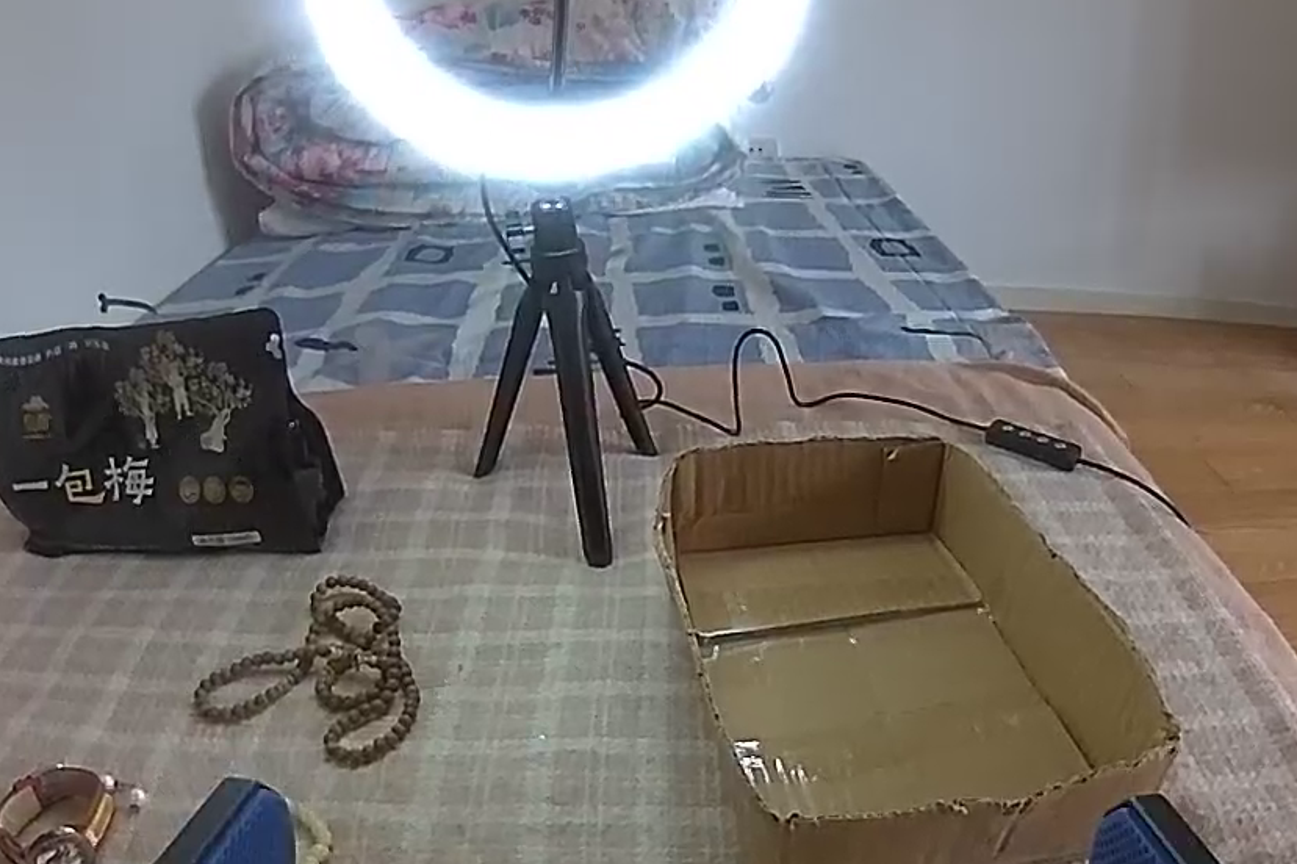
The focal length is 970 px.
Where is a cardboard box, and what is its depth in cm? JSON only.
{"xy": [931, 702], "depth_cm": 42.6}
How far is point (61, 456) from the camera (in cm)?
51.9
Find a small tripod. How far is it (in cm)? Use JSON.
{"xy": [559, 298], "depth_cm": 53.3}
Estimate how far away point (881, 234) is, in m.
1.24
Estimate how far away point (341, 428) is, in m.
0.69
